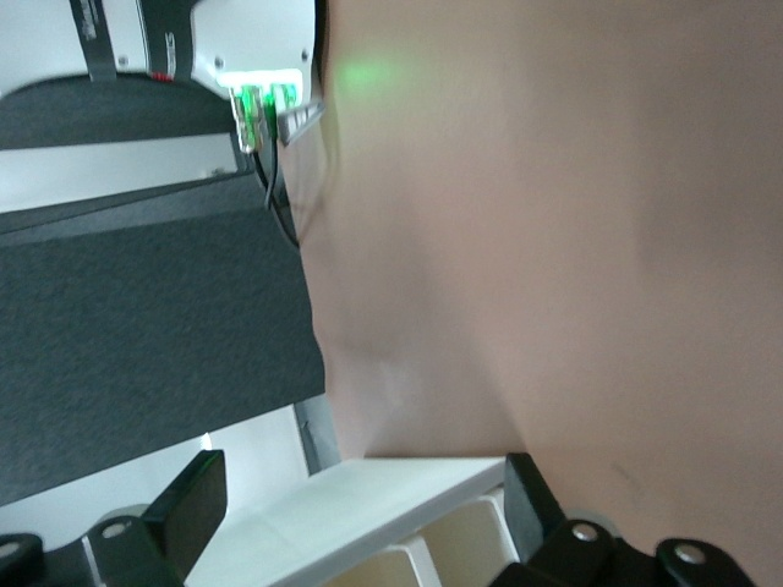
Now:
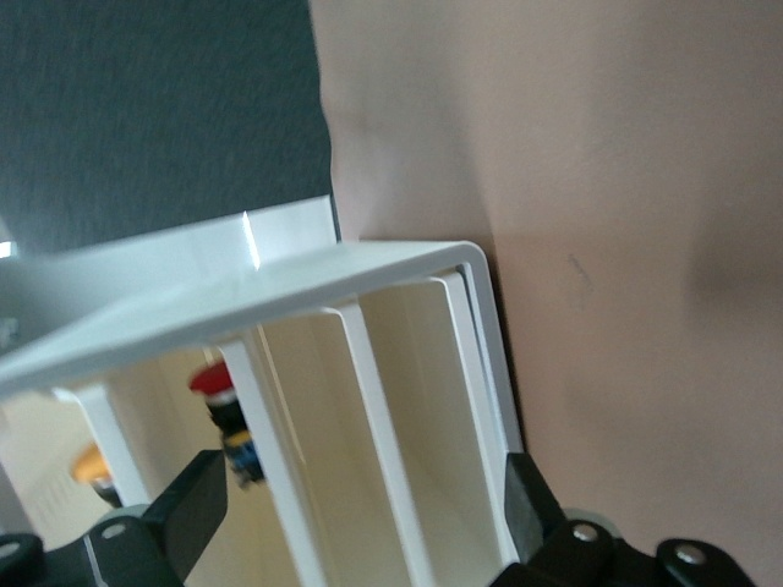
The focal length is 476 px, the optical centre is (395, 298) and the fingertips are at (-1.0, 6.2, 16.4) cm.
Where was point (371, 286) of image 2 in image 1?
[434, 516]
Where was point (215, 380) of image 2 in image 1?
out of view
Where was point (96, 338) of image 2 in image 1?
out of view
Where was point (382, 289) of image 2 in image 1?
[443, 516]
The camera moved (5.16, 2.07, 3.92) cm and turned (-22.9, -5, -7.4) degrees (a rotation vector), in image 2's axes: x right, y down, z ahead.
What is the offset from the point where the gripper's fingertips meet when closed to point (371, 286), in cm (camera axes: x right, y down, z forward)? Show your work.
In image 1: (434, 516)
Lens distortion: small
Corrected for the turn = (434, 516) rotated by (22.9, 5, 7.4) degrees = (457, 319)
Disparity in x = 457 - 371 = 86 px
Pixels from centre = 457 - 395 = 62 px
Depth = (focal length * move right - pixels from centre * move ahead) / disparity = (476 * 5.16 - 62 * 3.92) / 86 = (2456.16 - 243.04) / 86 = 2213.12 / 86 = 25.7 cm
Right of the camera = (x - centre x) * depth / focal length = (371 - 395) * 25.7 / 476 = -1.3 cm
Down from the camera = (y - centre y) * depth / focal length = (286 - 298) * 25.7 / 476 = -0.6 cm
From the fingertips = (right, down, depth) - fingertips = (-1.3, -0.6, 25.7) - (-1.0, 6.2, 16.4) = (-0.3, -6.8, 9.3) cm
If I closed now, would that point be between the fingertips? no
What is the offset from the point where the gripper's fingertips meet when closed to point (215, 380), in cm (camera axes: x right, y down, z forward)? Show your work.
In image 1: out of view, so can't triangulate
Depth by eye: about 28.0 cm
Right of the camera = (x - centre x) * depth / focal length = (215 - 395) * 28.0 / 476 = -10.6 cm
Down from the camera = (y - centre y) * depth / focal length = (380 - 298) * 28.0 / 476 = 4.8 cm
From the fingertips = (right, down, depth) - fingertips = (-10.6, 4.8, 28.0) - (-1.0, 6.2, 16.4) = (-9.6, -1.4, 11.6) cm
If I closed now, would that point be between the fingertips? no
